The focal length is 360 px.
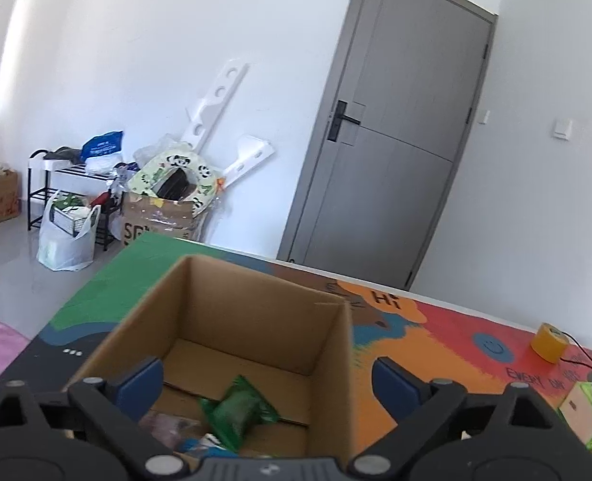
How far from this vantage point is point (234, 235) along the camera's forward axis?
2027mm

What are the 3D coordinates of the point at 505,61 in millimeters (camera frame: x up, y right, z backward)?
(995, 1140, -1497)

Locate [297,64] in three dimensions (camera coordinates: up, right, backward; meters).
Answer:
(0.936, 0.024, -1.718)

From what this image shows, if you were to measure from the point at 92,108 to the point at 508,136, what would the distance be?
2226mm

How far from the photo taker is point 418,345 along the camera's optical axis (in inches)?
18.84

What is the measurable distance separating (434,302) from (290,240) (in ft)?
4.741

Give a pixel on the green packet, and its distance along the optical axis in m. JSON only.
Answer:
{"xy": [238, 410], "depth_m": 0.242}

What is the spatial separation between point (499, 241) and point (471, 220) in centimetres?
29.7

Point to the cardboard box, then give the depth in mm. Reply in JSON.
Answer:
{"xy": [220, 312], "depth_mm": 322}

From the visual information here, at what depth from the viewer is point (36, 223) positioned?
5.932 feet

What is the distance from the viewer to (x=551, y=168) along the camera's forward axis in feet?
3.654

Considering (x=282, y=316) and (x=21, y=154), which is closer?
(x=282, y=316)

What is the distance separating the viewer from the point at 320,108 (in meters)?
1.802

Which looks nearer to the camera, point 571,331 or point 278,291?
point 278,291

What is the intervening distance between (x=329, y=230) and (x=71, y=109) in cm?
173.0

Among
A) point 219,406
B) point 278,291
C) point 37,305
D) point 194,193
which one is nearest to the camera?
point 219,406

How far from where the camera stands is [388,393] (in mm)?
120

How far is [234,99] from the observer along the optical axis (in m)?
1.769

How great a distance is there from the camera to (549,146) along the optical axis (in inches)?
44.73
